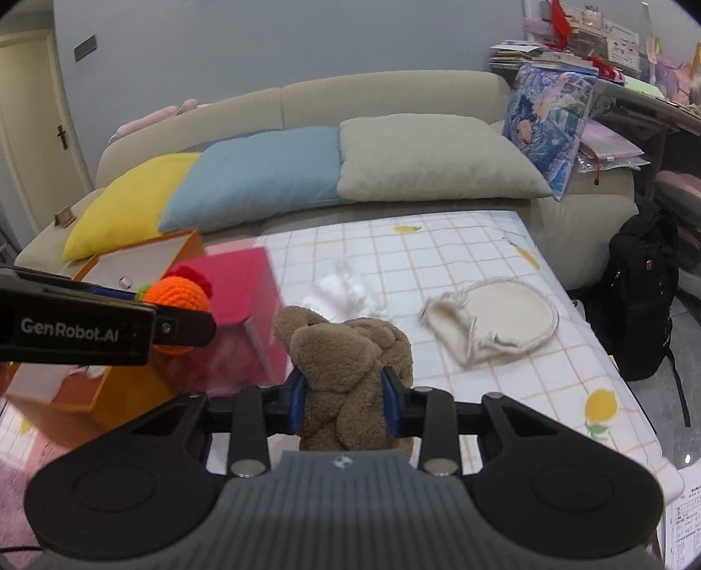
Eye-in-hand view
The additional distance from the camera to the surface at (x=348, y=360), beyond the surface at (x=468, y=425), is four centimetres.
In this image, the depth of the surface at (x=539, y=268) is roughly forty-seven centimetres.
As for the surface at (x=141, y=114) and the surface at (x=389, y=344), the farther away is the surface at (x=141, y=114).
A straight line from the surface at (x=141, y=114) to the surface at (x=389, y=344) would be one hundred seventy-four centimetres long.
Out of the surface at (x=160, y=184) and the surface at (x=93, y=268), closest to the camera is the surface at (x=93, y=268).
